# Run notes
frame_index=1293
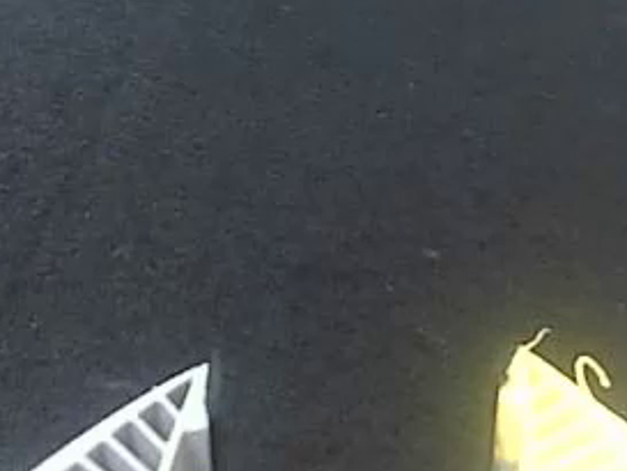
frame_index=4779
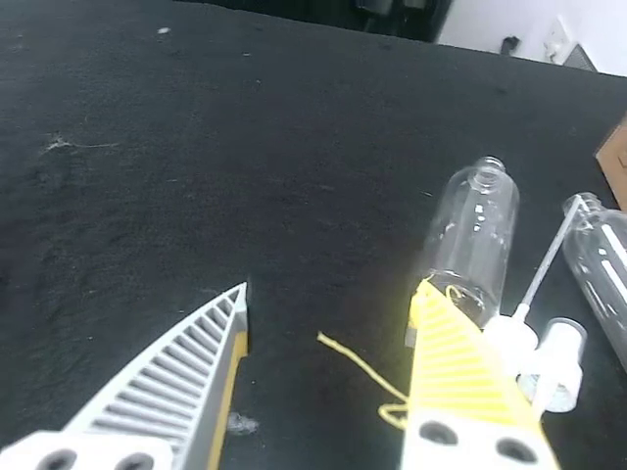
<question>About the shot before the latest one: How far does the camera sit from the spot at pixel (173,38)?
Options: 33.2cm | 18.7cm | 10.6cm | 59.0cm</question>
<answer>33.2cm</answer>
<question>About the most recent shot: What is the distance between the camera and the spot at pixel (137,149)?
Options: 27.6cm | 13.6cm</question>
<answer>27.6cm</answer>
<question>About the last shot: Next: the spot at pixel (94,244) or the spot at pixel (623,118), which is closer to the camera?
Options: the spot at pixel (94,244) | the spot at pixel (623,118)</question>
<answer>the spot at pixel (94,244)</answer>
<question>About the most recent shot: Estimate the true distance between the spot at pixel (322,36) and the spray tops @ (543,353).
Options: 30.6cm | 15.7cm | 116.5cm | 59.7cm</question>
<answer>30.6cm</answer>
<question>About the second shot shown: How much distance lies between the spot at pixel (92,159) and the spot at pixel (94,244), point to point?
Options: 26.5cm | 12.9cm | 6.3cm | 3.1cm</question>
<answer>6.3cm</answer>
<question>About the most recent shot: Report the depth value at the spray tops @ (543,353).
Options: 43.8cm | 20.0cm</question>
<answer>20.0cm</answer>
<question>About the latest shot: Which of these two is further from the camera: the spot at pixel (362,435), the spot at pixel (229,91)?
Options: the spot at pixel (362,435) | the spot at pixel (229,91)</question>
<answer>the spot at pixel (229,91)</answer>
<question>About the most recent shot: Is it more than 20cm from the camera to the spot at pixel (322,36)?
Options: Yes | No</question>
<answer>Yes</answer>
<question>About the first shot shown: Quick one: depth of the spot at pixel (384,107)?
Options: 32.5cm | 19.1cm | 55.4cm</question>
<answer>32.5cm</answer>
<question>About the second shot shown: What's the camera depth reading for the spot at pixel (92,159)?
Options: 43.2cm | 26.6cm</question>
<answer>26.6cm</answer>
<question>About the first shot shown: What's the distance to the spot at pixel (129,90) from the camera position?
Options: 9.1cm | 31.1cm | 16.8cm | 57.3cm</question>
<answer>31.1cm</answer>
